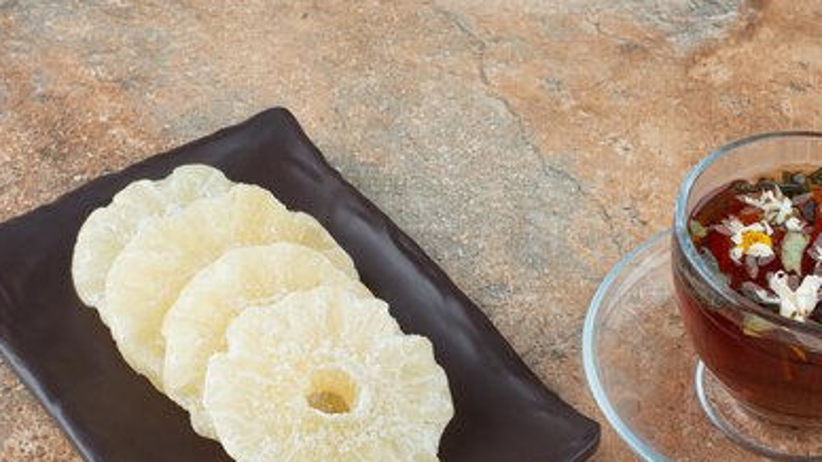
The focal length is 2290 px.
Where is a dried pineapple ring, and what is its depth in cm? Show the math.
Location: (189, 255)
Endpoints: (104, 318), (287, 208)
Size in pixels = sqrt((287 - 104)^2 + (318 - 208)^2) = 214 px
Actual size ≈ 6.8 cm
Depth = focal length * actual size / size in pixels = 2290 * 6.8 / 214 = 72.8 cm
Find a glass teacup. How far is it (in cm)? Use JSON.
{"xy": [808, 357], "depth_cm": 67.4}
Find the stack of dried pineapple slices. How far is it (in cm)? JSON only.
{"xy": [263, 340], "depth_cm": 68.8}
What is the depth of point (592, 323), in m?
0.76
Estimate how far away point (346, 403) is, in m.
0.71
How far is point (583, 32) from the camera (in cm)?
91.7
